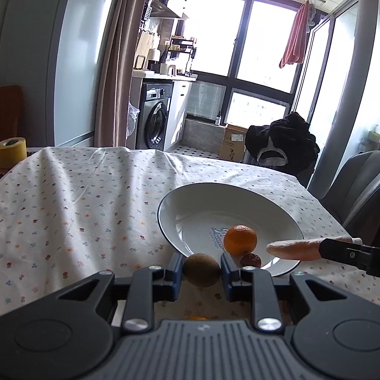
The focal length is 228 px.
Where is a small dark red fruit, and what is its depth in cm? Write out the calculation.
Position in the image: (251, 260)
Edges: (240, 259), (261, 260)
Span in the image = √((261 - 240)² + (260 - 259)²) = 21 px
True span ≈ 2.5 cm
Depth = focal length · true span / span in the image = 228 · 2.5 / 21 = 27.1 cm
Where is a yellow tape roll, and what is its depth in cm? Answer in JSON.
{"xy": [11, 151], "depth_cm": 35.8}
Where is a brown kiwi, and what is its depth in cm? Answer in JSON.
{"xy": [201, 271], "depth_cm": 13.0}
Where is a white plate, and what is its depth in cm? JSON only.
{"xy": [199, 210], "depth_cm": 35.4}
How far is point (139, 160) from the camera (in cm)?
48.8
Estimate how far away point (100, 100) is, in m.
1.05
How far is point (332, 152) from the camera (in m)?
1.20
